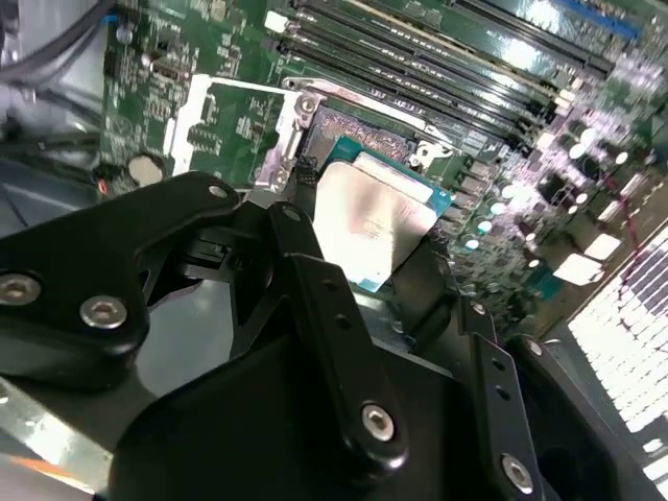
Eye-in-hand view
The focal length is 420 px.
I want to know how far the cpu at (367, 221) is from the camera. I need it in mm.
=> I'd say 147 mm.
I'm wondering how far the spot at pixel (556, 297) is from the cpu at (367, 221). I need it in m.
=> roughly 0.193 m
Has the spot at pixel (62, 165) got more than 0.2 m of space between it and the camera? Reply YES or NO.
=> YES
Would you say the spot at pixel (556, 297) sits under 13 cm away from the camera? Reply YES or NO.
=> NO
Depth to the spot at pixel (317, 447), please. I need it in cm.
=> The depth is 6.1 cm.
